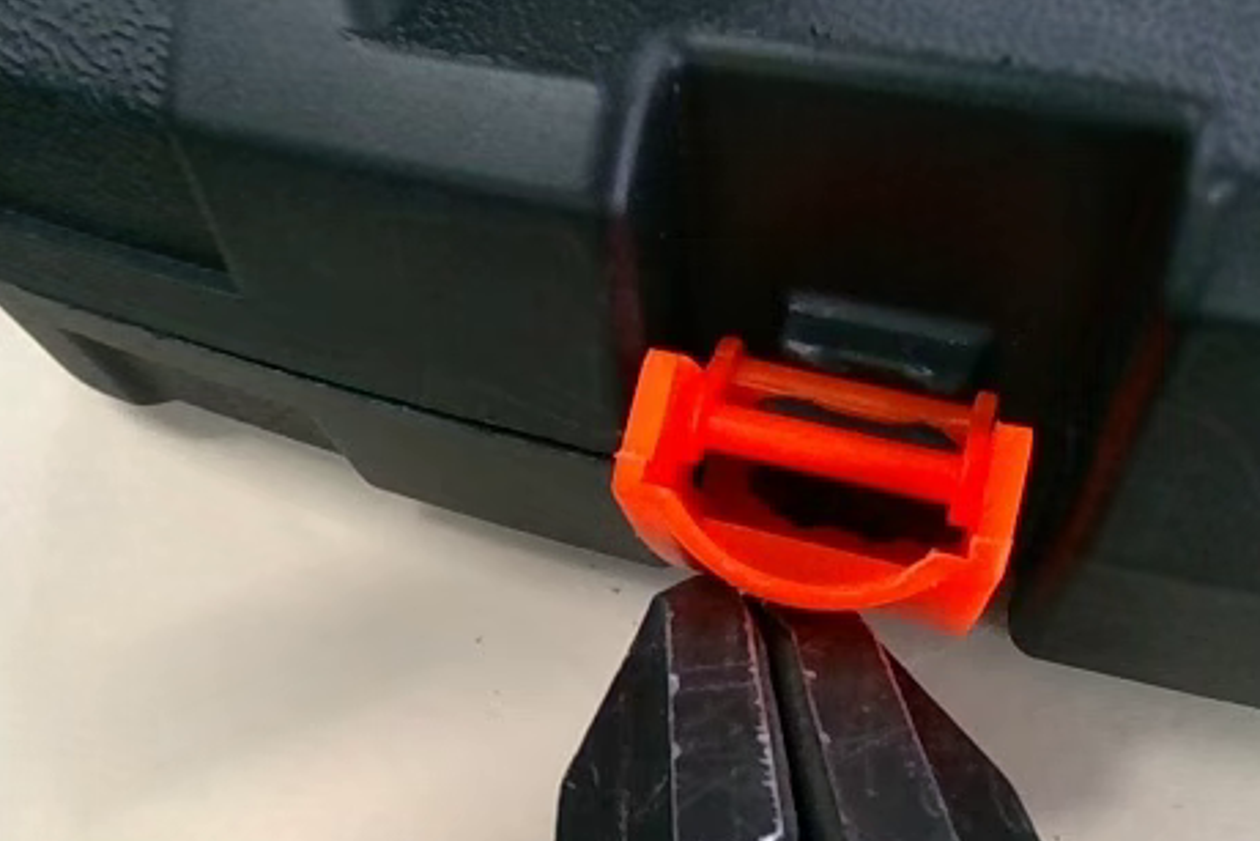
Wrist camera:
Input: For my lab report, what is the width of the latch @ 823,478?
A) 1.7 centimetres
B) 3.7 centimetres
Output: A
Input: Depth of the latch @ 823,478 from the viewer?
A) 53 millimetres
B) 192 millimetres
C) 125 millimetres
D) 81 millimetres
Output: D
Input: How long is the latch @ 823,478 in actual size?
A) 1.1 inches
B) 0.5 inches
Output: A
